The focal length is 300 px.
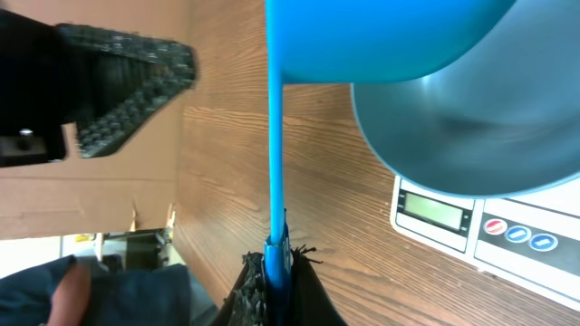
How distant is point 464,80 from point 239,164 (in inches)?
16.72

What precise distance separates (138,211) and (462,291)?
2.722 ft

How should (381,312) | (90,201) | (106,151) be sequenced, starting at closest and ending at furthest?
(106,151), (381,312), (90,201)

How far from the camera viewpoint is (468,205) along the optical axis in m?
0.238

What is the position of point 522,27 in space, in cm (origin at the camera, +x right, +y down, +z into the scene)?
(16.0, -9.2, 19.9)

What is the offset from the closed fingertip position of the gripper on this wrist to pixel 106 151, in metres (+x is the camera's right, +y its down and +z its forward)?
(-0.092, -0.040, 0.054)

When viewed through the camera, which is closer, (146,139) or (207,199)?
(207,199)

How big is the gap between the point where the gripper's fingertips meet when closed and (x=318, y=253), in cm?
31.9

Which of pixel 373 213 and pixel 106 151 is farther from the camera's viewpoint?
pixel 373 213

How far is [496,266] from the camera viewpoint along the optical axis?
22.5cm

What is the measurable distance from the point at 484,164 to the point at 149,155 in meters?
0.817

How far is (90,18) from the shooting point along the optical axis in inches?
27.77

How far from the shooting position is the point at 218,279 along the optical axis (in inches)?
24.78

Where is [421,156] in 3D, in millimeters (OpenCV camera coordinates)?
(99, -4, 217)

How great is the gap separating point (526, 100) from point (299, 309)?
0.226m

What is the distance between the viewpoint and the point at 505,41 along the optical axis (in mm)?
207

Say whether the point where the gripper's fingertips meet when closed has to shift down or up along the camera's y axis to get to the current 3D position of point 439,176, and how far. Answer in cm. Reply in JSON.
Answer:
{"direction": "up", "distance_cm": 2.5}

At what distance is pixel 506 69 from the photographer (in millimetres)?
208

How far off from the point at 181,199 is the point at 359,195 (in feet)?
2.036

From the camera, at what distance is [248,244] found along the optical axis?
0.538 meters

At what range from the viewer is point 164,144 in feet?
2.770

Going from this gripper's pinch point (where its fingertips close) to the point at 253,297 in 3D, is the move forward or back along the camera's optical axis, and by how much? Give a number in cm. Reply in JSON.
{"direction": "back", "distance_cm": 3.1}

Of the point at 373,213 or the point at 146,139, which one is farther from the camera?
the point at 146,139

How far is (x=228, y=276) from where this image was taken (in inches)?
23.36

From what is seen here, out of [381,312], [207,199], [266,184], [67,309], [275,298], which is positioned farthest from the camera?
[67,309]

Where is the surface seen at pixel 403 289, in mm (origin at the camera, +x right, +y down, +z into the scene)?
(119, 131, 300)

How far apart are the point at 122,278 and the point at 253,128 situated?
0.825 m
